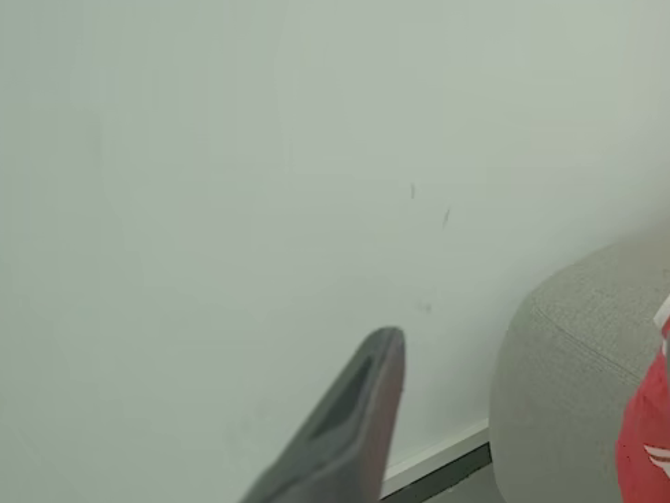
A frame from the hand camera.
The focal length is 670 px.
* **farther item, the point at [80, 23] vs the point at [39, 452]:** The point at [39, 452].
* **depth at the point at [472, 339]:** 74.7 centimeters.
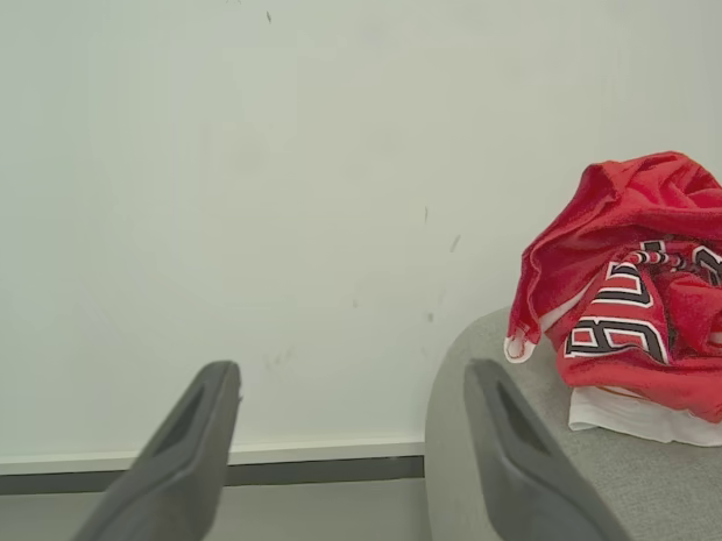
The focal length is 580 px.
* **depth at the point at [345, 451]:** 75.6 centimeters.
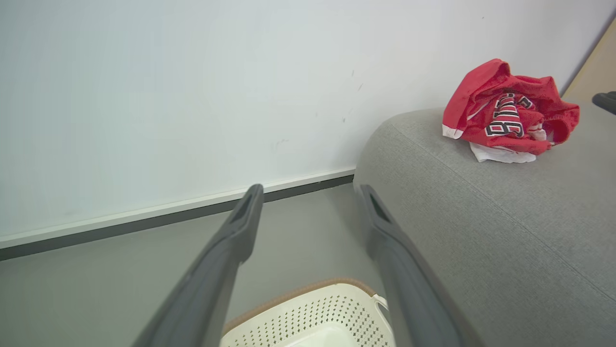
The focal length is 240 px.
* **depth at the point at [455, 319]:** 5.6 centimeters.
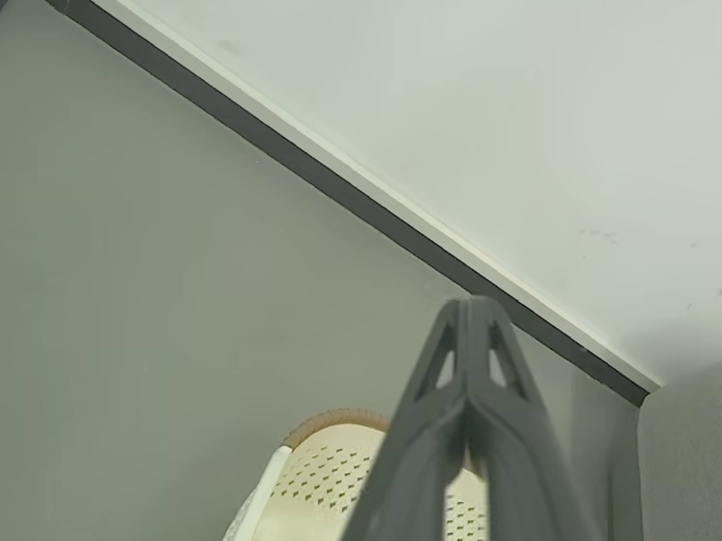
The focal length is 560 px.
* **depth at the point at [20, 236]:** 55.1 centimeters.
